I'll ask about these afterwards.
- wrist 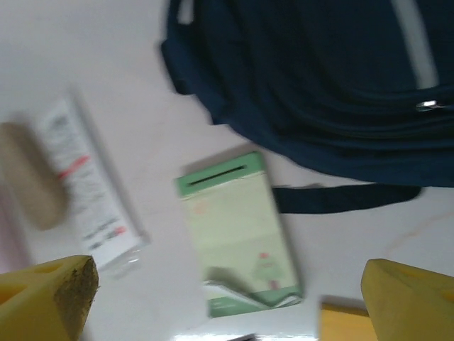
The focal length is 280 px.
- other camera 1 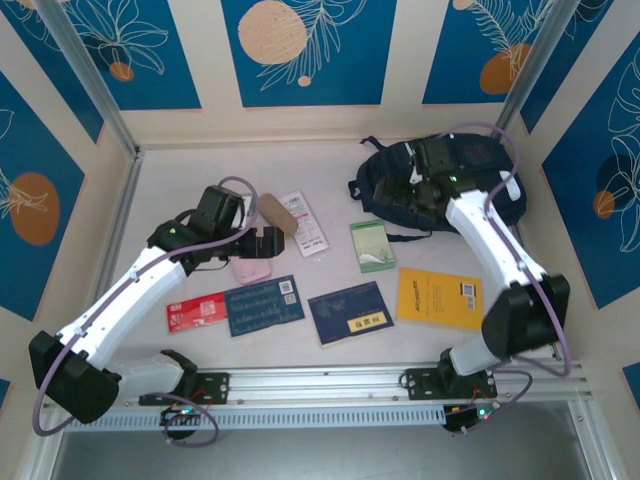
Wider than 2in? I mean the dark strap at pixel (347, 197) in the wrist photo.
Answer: no
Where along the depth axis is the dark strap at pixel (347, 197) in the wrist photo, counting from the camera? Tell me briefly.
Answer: I'd say 9.8in.
